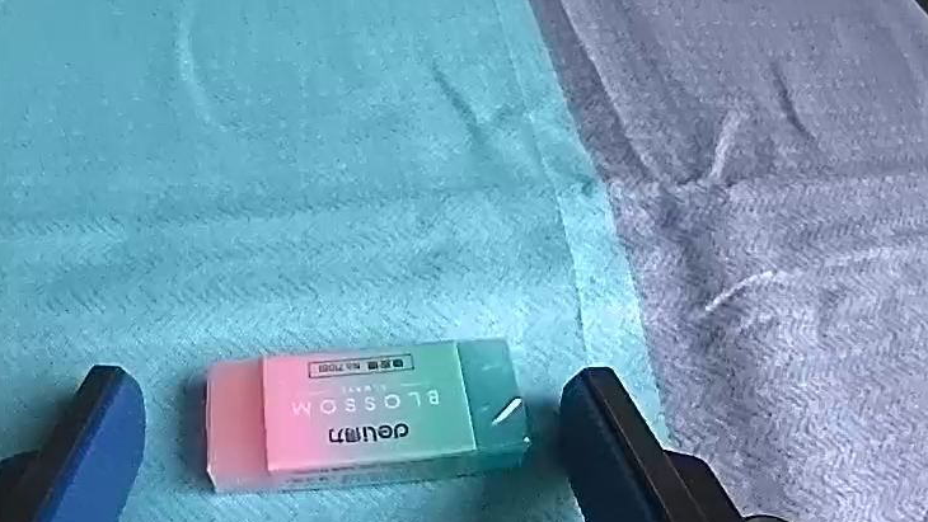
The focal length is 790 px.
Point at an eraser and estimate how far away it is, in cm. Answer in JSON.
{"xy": [434, 407], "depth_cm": 11.4}
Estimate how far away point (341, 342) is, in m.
0.131
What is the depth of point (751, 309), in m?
0.132
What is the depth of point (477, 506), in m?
0.111
